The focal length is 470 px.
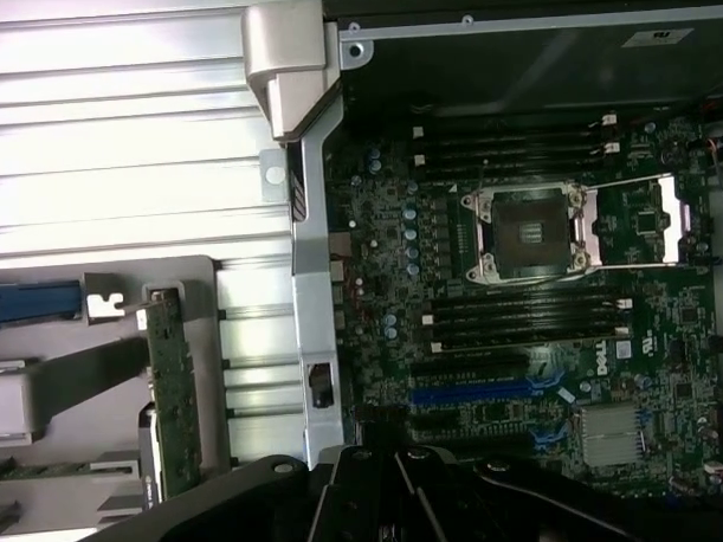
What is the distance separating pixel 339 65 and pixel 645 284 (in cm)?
29.3

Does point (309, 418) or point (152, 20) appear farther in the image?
point (152, 20)

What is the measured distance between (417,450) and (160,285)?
10.35 inches

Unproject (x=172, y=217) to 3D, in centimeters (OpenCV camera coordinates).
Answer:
(-15.0, -4.3, 36.8)

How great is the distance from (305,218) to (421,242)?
15.2 centimetres

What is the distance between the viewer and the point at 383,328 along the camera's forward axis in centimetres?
35.3

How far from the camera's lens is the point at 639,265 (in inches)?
12.70

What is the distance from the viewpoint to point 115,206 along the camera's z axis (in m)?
0.37

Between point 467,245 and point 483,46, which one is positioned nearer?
point 483,46

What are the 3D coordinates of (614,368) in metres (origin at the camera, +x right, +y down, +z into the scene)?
(0.196, 0.076, 0.358)

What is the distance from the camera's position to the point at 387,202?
13.87 inches

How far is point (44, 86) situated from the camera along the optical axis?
36.5cm

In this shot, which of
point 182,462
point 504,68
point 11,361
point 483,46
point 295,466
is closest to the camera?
point 295,466

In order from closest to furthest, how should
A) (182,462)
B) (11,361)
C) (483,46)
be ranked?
1. (483,46)
2. (182,462)
3. (11,361)

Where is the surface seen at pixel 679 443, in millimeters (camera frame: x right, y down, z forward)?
(249, 135, 360)

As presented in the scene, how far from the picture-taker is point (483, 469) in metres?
0.10

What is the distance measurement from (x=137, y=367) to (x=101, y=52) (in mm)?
249

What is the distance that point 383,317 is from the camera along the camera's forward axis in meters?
0.35

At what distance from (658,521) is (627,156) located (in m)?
0.34

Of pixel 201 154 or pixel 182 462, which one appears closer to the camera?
pixel 182 462

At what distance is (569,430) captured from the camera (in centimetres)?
35.6

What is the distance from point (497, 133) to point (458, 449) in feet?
0.80

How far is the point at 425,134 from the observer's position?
343mm
